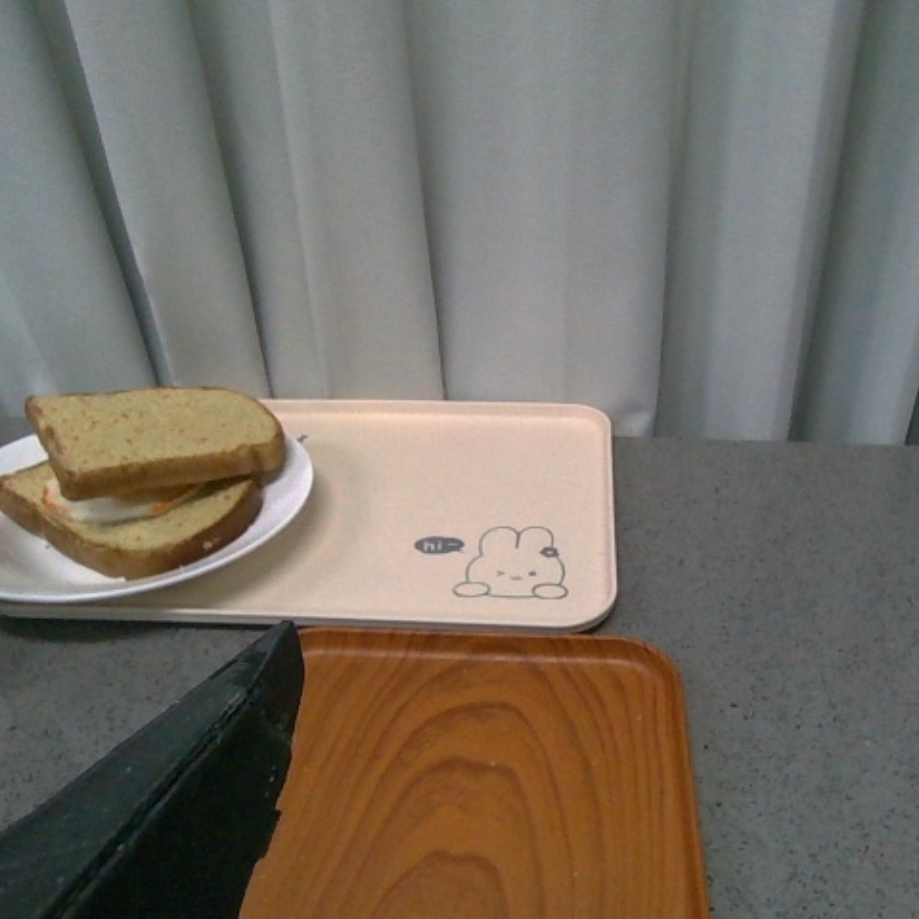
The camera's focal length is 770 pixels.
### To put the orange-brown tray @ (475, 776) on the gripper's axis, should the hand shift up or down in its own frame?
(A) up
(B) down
B

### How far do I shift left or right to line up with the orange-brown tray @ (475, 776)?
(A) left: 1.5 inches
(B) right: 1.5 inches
A

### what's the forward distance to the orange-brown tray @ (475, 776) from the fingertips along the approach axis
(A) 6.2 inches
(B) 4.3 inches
A

